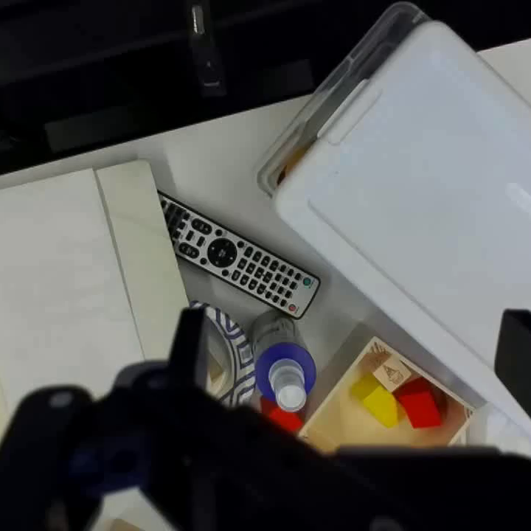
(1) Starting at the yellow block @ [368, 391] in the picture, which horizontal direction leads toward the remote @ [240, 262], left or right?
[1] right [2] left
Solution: 2
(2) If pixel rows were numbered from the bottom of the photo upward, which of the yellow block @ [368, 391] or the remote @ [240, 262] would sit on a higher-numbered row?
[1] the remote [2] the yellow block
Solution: 1
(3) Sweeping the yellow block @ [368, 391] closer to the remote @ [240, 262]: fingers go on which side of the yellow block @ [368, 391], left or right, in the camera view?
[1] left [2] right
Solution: 2
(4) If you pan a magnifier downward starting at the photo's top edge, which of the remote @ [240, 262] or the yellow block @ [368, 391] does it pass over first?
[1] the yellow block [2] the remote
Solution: 2
